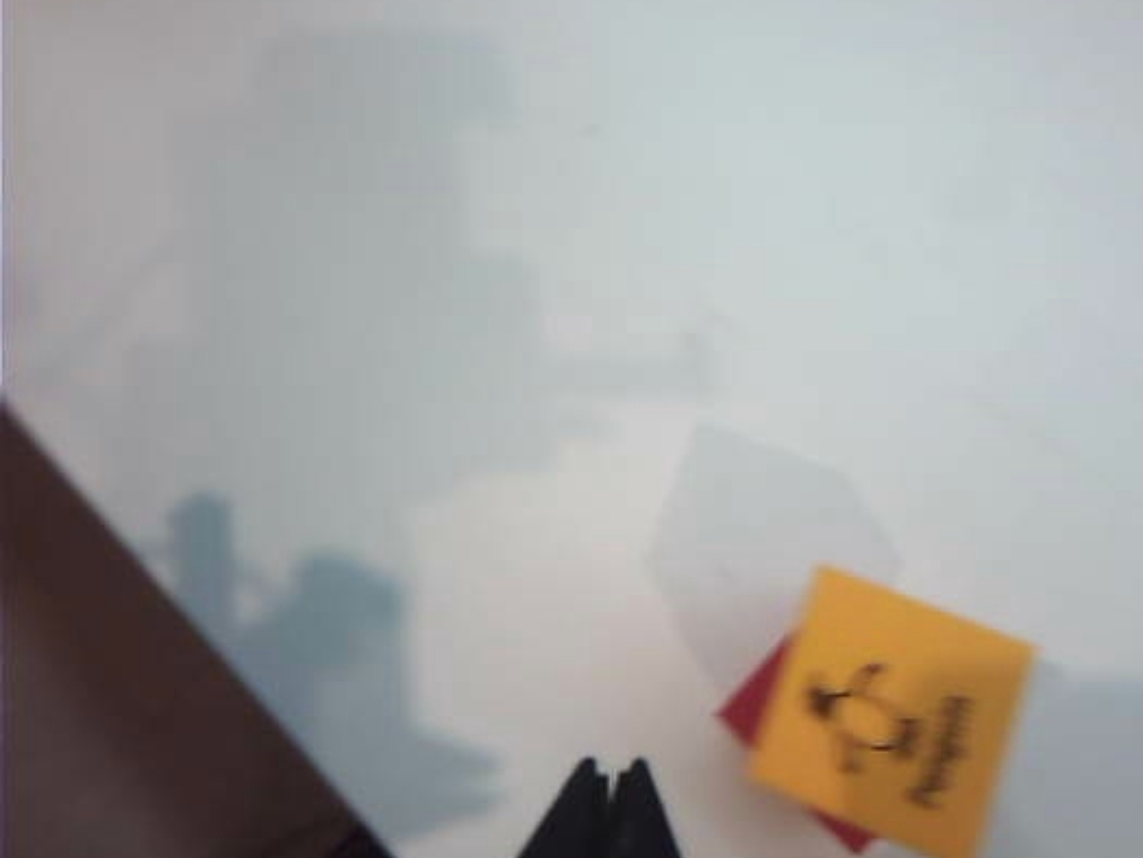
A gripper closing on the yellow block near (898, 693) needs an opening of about 5 cm.
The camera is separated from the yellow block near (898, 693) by 20 cm.
